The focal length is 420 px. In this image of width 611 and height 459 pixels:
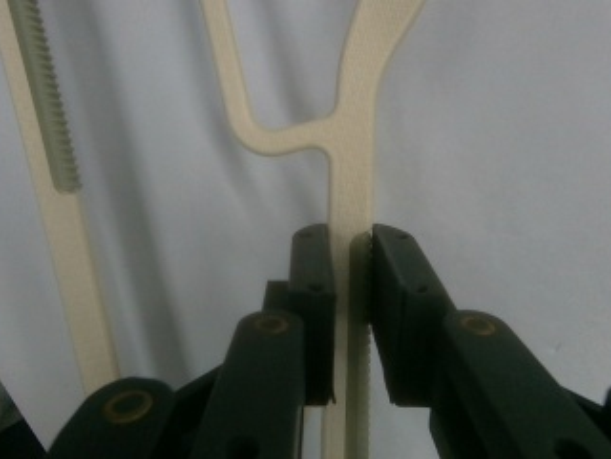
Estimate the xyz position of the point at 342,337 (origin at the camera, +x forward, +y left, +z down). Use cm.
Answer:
(8.9, -0.8, 2.3)

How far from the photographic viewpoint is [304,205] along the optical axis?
5.30 inches

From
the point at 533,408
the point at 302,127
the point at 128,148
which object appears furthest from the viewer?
the point at 128,148

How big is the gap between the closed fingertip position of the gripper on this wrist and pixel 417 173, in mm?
42

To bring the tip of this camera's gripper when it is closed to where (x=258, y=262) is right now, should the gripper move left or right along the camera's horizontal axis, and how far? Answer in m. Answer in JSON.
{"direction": "left", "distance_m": 0.026}

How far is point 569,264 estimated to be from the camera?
0.462 feet

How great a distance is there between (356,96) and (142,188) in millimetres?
78

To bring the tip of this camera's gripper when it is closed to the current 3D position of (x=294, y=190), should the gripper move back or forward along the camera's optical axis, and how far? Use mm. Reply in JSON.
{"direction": "forward", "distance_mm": 22}

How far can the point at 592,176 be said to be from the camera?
137 millimetres

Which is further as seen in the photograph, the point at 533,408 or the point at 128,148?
the point at 128,148

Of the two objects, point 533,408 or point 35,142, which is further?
point 35,142

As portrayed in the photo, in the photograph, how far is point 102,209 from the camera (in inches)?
5.22

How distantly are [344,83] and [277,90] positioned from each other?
0.05 metres

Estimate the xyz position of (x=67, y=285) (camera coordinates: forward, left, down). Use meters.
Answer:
(0.095, 0.054, 0.013)

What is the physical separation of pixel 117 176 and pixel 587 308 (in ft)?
0.54

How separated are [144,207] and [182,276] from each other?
0.083ft

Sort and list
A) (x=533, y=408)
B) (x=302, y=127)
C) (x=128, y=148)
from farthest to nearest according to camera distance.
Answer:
(x=128, y=148) → (x=302, y=127) → (x=533, y=408)

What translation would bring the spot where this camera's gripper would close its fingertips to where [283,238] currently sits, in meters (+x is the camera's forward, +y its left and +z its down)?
(0.024, 0.017, -0.004)

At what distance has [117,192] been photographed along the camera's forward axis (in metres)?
0.13

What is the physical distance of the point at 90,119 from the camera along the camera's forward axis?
0.13 m

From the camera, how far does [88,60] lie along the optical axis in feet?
0.41

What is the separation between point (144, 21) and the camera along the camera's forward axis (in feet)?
0.41

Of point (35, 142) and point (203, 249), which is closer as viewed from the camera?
point (35, 142)

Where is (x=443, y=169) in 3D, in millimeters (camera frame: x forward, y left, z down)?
(134, -45, -20)

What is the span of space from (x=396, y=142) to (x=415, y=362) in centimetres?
8.1

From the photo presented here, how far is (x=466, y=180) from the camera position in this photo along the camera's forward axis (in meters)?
0.14

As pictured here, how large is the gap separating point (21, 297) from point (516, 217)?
16.5cm
